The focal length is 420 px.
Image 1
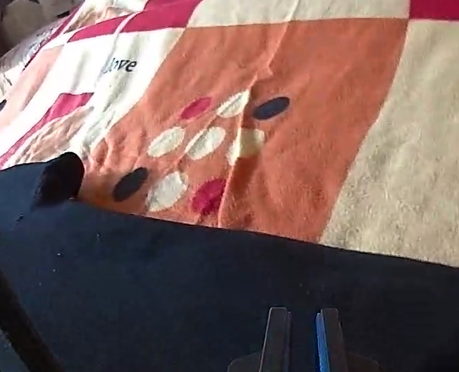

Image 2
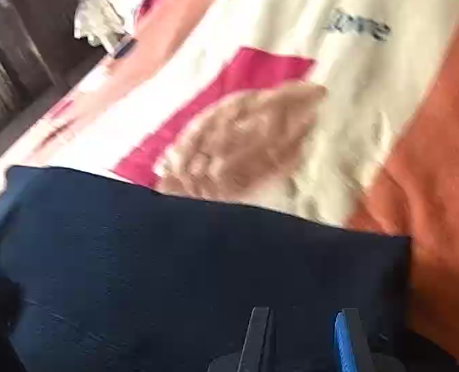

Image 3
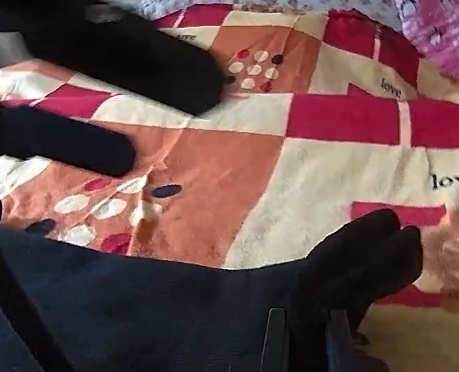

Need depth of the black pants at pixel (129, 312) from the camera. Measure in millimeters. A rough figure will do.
199 millimetres.
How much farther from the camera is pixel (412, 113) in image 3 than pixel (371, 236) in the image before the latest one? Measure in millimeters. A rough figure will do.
299 millimetres.
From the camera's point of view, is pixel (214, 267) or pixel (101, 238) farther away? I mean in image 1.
Pixel (101, 238).
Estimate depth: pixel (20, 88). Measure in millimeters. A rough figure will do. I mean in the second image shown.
2153 millimetres.
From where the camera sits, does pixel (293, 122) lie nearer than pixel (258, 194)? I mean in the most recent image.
No.
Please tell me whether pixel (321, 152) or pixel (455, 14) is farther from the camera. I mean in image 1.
Pixel (455, 14).
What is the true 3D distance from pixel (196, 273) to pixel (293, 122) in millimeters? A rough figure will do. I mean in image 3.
285 millimetres.
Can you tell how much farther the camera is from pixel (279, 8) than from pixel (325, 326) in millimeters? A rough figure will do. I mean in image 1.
300 millimetres.
